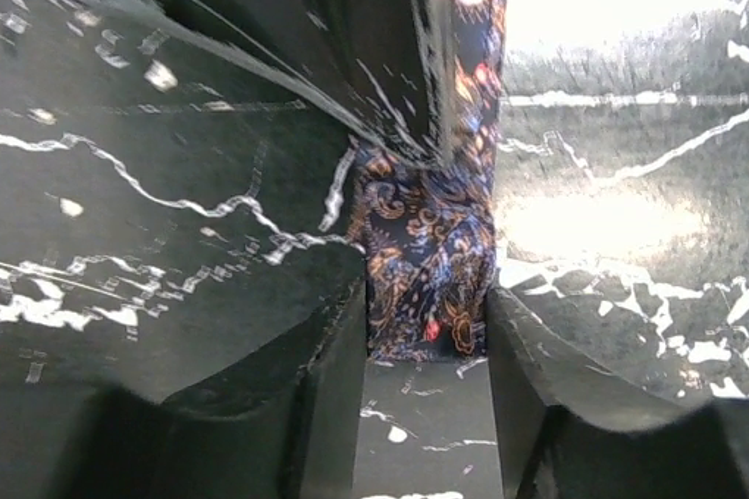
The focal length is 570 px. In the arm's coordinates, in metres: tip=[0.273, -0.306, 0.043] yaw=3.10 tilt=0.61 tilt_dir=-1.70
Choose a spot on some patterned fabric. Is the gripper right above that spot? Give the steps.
Patterned fabric: pixel (422, 222)
Going straight down, the gripper lands at: (427, 274)
Gap right in the picture: about -0.002 m
Gap up in the picture: about 0.015 m
Picture right, in the arm's axes = (cos(yaw), sin(yaw)) = (cos(3.10), sin(3.10)) = (-0.999, 0.042)
Picture up, in the arm's axes = (-sin(yaw), cos(yaw)) = (-0.042, -0.999)
Move = gap right * picture right + gap up * picture up = -0.002 * (-0.999, 0.042) + 0.015 * (-0.042, -0.999) = (0.001, -0.015) m
Target = tip + move = (0.273, -0.306) + (0.001, -0.015) = (0.274, -0.321) m
Distance to move = sqrt(0.001^2 + (-0.015)^2) = 0.015 m
Lined up (within 0.02 m)? 0.015 < 0.02, so yes
